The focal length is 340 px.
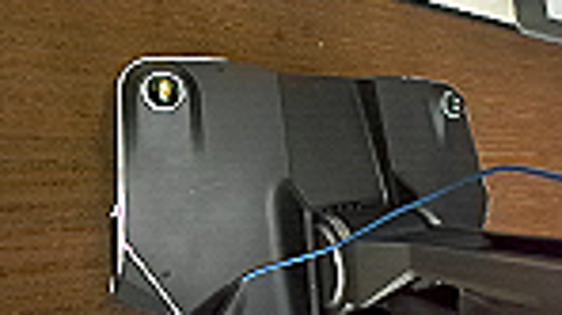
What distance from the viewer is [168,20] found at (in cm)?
78.1

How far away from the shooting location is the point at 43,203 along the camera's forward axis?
633mm

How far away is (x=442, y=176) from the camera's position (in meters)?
0.629

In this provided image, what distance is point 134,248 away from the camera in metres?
0.421

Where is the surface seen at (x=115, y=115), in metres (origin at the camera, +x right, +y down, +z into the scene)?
(-0.210, -0.054, 0.449)

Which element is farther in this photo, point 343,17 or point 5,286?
point 343,17

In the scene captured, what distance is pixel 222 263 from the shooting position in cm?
44.6

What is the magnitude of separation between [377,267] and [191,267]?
0.739ft

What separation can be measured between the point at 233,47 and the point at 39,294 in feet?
1.993

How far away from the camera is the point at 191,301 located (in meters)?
0.423

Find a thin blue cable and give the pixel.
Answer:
(404, 210)

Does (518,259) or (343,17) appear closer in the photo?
(518,259)

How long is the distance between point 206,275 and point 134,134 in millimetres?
200

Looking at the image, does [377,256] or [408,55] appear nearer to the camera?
[377,256]

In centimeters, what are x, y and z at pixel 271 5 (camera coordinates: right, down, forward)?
(-2.3, -37.5, 84.5)

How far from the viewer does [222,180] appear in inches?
18.66

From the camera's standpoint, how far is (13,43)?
0.647 metres

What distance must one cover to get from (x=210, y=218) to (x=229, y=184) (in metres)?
0.052
